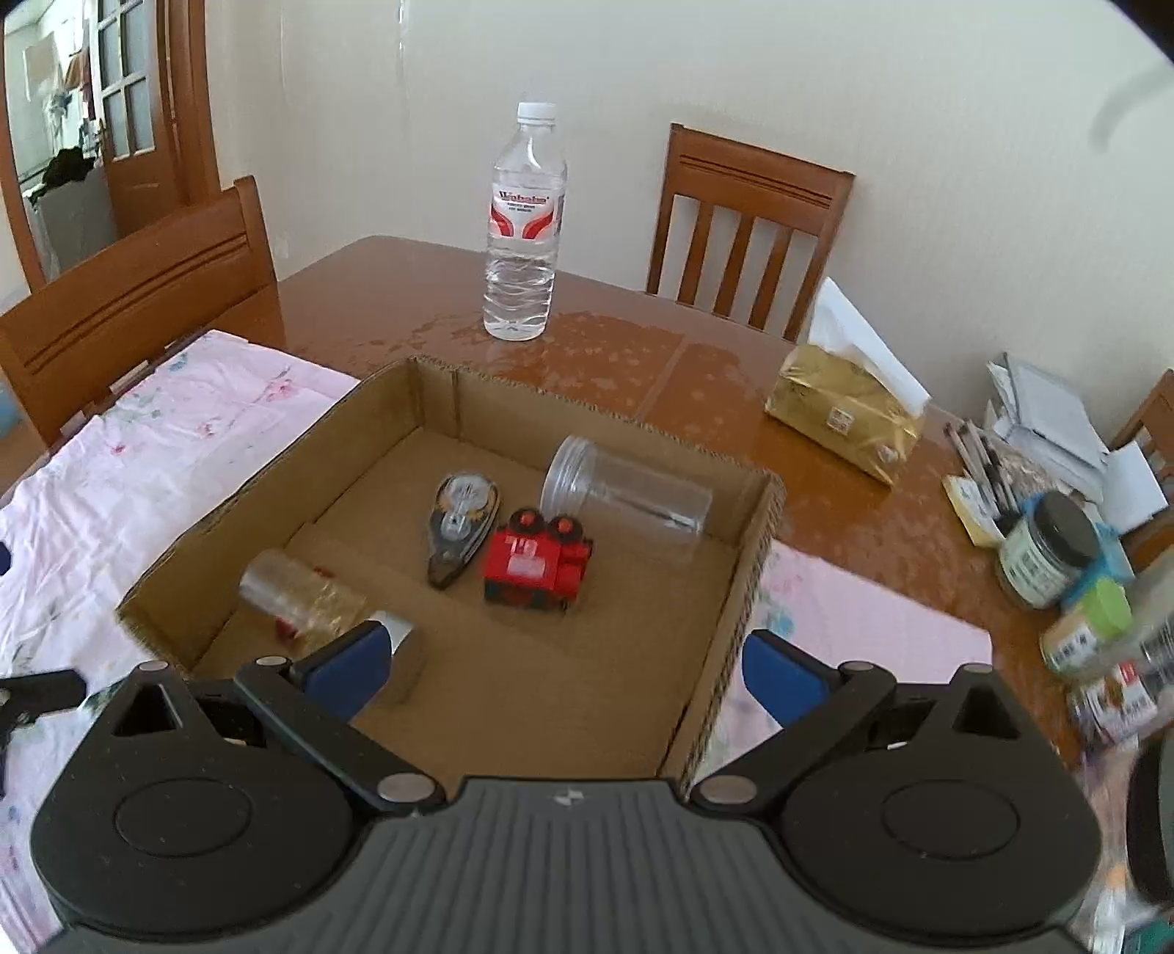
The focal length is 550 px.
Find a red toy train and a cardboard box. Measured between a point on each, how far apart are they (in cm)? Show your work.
Red toy train: pixel (536, 564), depth ≈ 27.1 cm
Cardboard box: pixel (613, 687), depth ≈ 25.8 cm
Difference across the image ≈ 7.1 cm
Depth difference = 27.1 - 25.8 = 1.3 cm
Distance = √(difference across the image² + depth difference²) = √(7.1² + 1.3²) = 7.2 cm
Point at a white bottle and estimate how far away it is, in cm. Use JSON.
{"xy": [532, 166], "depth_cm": 37.7}
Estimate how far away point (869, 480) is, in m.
0.405
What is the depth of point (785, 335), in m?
1.062
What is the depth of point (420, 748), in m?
0.228
